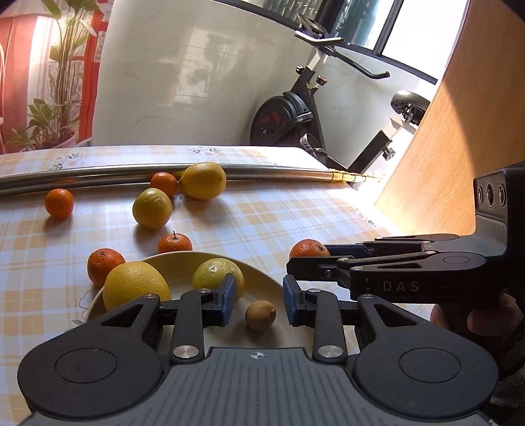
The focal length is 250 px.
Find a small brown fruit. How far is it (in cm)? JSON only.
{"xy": [260, 314], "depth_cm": 19.8}
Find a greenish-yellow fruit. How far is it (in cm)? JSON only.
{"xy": [213, 277], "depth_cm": 19.6}
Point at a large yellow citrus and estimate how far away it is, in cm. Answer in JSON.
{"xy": [136, 285], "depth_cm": 15.2}
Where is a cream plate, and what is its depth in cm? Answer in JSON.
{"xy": [262, 279], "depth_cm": 23.9}
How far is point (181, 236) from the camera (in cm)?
24.6
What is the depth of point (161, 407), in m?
0.039
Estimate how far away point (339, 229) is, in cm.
40.7
